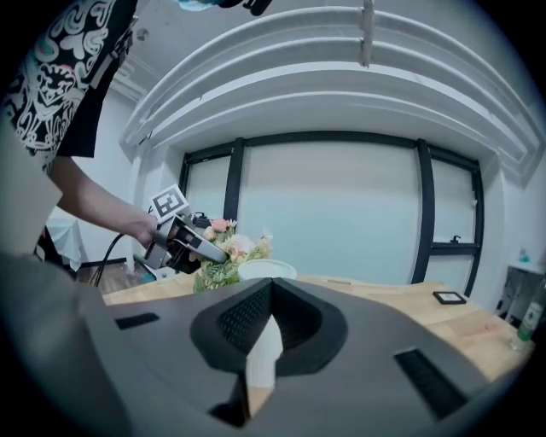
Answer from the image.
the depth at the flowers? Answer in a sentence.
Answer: The distance from the camera to the flowers is 23.7 cm.
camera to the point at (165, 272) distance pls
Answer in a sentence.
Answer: The point at (165, 272) is at a depth of 149.4 cm.
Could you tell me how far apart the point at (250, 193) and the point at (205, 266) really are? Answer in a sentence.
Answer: The vector from the point at (250, 193) to the point at (205, 266) has a length of 104.3 cm.
